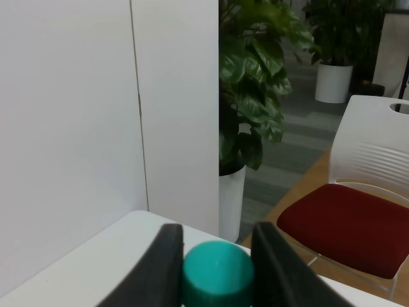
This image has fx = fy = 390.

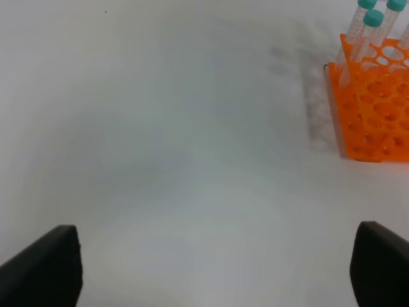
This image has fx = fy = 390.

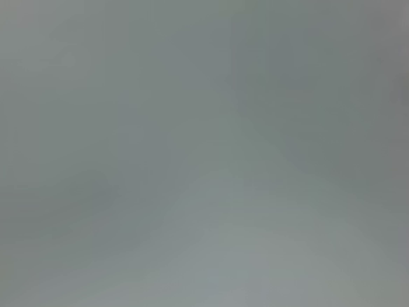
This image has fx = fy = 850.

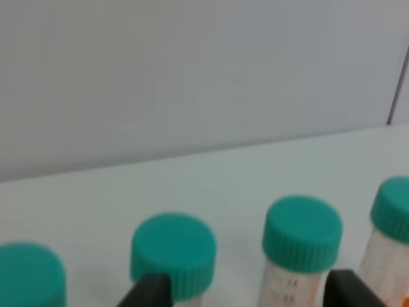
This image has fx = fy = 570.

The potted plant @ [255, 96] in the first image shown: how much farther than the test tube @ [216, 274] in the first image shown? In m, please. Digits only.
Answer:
1.33
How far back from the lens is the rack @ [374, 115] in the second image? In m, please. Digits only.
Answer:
0.43
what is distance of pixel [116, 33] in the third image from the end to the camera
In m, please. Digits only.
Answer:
0.56
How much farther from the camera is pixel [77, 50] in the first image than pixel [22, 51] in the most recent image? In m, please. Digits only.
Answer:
0.31
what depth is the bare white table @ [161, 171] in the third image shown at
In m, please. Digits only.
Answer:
0.44
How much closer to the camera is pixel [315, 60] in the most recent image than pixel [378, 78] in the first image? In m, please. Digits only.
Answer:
3.42
